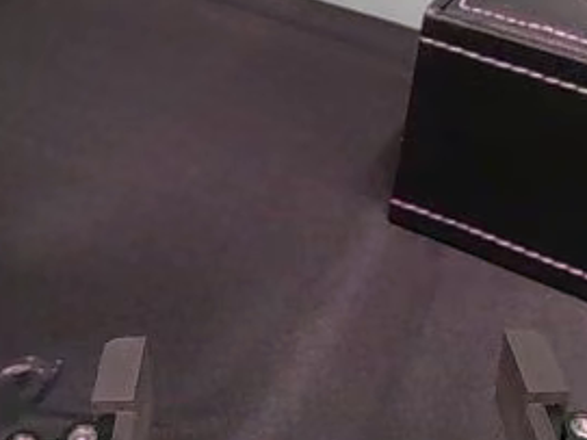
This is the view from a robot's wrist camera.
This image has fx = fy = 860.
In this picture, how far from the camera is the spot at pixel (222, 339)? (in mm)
296
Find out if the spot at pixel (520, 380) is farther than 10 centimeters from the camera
Yep.
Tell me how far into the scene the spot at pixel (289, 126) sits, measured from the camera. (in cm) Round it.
39
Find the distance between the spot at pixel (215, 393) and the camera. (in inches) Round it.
11
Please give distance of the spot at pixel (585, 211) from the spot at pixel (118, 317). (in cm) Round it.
17
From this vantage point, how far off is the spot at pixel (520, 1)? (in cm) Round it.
29
